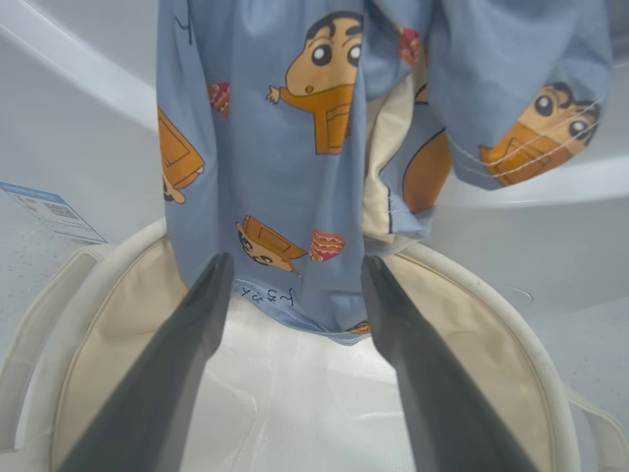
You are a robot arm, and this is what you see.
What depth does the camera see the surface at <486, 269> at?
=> 9.7 inches.
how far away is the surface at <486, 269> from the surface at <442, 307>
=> 3.2 inches.
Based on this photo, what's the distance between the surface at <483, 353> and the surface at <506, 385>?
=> 0.8 inches.
